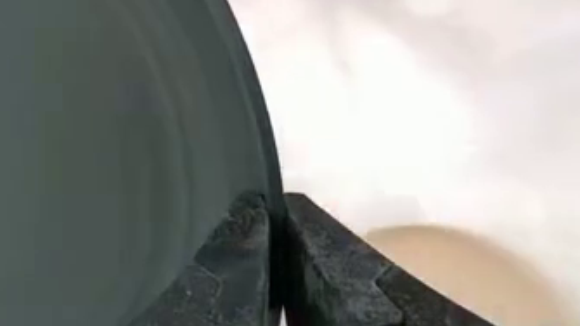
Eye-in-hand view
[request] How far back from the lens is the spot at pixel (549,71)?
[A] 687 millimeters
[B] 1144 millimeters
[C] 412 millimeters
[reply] C
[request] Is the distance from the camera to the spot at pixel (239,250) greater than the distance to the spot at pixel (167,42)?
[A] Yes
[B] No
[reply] B
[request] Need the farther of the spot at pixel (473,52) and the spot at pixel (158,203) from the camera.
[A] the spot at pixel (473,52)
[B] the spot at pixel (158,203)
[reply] A
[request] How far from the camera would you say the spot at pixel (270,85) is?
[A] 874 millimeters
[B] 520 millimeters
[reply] B
